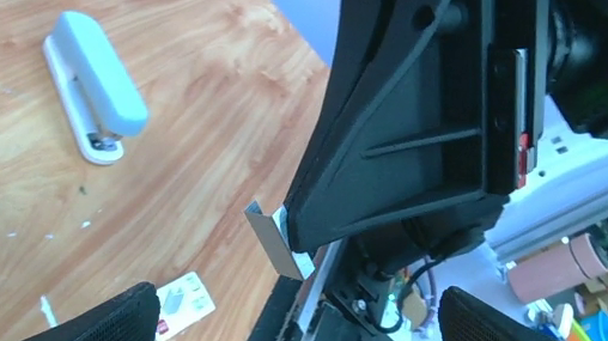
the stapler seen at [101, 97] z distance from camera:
331 mm
